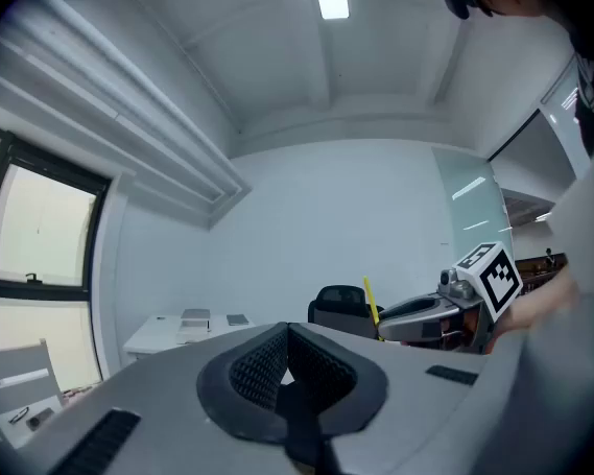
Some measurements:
- Depth to the point at x=176, y=235, please. [metres] A rough figure will do. Digits only.
= 1.2
- Measure how far the point at x=243, y=125 and the point at x=176, y=235 are from each other. [metres] A rough figure will do. Digits only.
= 1.9
- how far between the point at x=310, y=317 and the point at x=233, y=278
[metres] A rough figure will do. Digits only.
= 0.8
- What is the depth value of the point at x=233, y=278 in metres? A rough figure will do. Digits only.
= 1.4
- The point at x=207, y=299 is how far from the point at x=340, y=160 in metres? A rough figure will do. Digits only.
= 1.9
- Depth estimate for the point at x=340, y=160, please. [metres] A rough figure will do. Digits only.
= 1.4
- How far into the scene is the point at x=243, y=125, counting from the camera in metres? A rough figure will do. Digits only.
= 2.0
